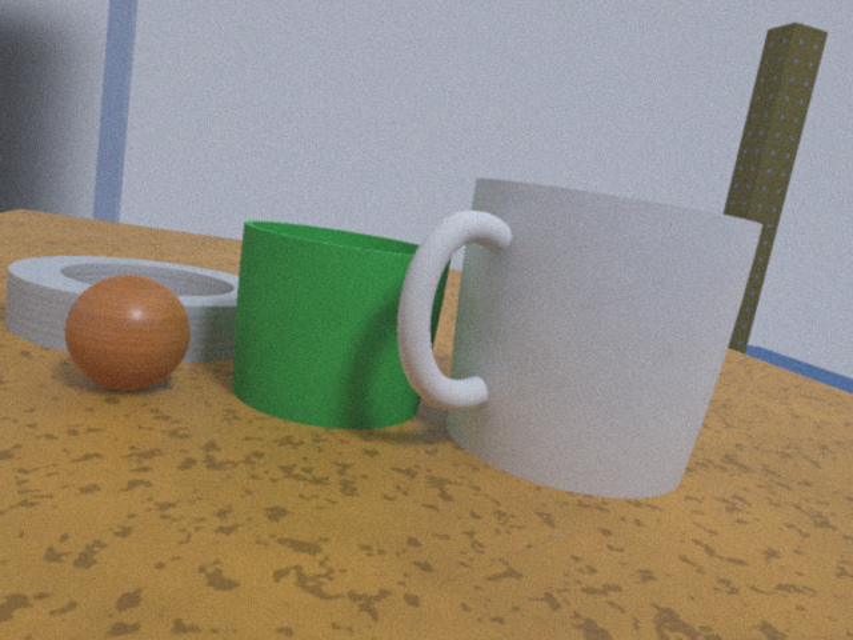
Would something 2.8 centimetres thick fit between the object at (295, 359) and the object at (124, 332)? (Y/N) N
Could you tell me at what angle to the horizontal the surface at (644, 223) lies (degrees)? 89 degrees
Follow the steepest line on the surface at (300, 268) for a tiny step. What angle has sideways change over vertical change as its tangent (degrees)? 1 degree
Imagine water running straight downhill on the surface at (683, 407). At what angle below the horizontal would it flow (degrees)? 85 degrees
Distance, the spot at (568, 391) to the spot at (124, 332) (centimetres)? 14.1 centimetres
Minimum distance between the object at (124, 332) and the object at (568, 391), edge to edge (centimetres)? 7.9 centimetres
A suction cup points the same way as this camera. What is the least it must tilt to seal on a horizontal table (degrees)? 80 degrees
